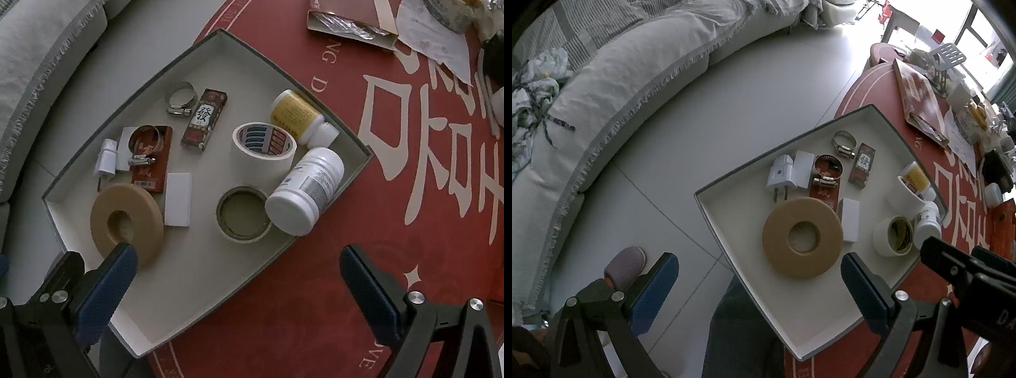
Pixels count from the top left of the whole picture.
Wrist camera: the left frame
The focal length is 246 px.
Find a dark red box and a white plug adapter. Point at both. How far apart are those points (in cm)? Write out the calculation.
Dark red box: pixel (204, 120), depth ≈ 23.5 cm
White plug adapter: pixel (105, 161), depth ≈ 22.4 cm
Gap across the image ≈ 10.9 cm
Depth gap = 23.5 - 22.4 = 1.1 cm
Straight-line distance = √(gap across the image² + depth gap²) = √(10.9² + 1.1²) = 11.0 cm
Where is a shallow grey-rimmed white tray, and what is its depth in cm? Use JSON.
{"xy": [195, 284], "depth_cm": 21.1}
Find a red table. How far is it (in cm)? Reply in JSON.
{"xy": [414, 220], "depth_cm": 20.4}
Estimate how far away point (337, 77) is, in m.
0.248
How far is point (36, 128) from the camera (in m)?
0.626
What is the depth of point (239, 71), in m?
0.255
